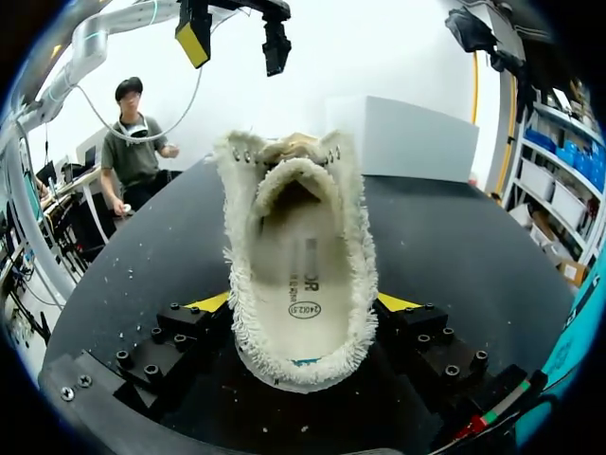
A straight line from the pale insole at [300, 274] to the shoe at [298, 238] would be 1.1 in long.
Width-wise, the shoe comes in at 2.9 in.
